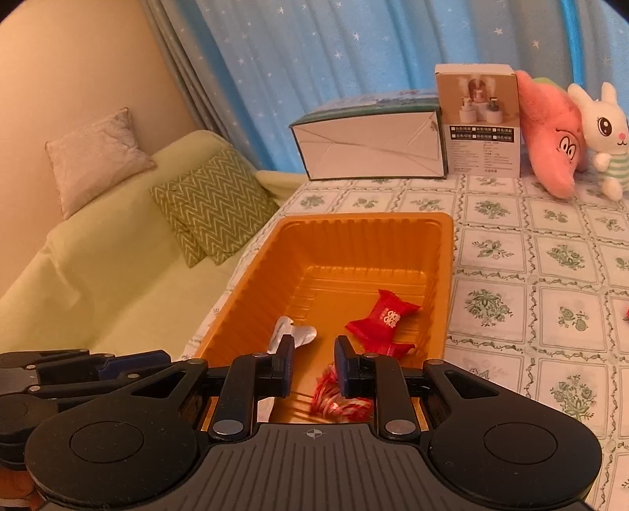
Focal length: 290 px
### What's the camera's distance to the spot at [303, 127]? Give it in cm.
Looks like 50.3 cm.

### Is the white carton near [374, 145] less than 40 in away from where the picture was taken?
yes

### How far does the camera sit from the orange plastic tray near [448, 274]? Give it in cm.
Looks like 23.5 cm.

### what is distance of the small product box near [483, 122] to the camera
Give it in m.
Maybe 0.366 m.

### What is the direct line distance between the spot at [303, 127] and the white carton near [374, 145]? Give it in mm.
About 137 mm apart.

